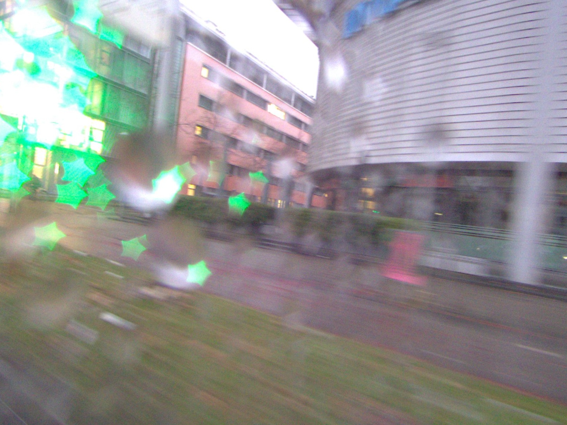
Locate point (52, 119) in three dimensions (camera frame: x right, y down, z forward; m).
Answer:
(-3.10, -1.19, 4.81)

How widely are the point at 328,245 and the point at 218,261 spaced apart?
4.67 metres

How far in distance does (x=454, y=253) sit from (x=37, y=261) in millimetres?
11498

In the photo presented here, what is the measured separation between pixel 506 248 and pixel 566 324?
23.6ft

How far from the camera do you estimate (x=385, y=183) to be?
15.8 m

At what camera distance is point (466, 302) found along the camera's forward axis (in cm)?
669

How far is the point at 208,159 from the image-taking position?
146 feet

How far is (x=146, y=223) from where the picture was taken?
16605 millimetres

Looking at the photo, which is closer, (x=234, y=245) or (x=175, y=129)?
(x=234, y=245)

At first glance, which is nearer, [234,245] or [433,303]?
[433,303]

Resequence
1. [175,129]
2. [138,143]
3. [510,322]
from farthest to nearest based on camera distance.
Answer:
[175,129], [138,143], [510,322]

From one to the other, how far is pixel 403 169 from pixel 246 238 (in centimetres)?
735

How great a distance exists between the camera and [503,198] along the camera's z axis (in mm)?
12476

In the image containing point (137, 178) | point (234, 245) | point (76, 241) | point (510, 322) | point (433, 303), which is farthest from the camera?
point (137, 178)

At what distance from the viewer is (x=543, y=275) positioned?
10752mm

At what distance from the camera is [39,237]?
964cm

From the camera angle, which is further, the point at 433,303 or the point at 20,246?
the point at 433,303

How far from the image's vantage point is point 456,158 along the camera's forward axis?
12.1 m

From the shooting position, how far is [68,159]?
102 ft

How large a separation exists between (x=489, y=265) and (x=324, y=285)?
25.6 feet

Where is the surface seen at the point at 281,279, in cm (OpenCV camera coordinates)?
(-4, 133, 719)

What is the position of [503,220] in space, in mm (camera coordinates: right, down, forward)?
(7961, 291, 12419)

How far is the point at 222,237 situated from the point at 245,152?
38225mm
